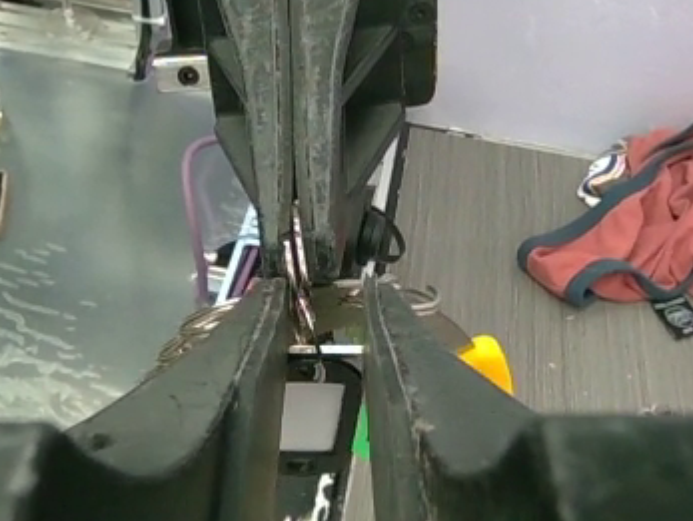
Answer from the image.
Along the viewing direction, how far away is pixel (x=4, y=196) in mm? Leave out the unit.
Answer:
711
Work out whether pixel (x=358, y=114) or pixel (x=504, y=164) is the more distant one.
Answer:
pixel (x=504, y=164)
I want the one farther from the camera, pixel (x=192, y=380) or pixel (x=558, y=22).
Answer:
pixel (x=558, y=22)
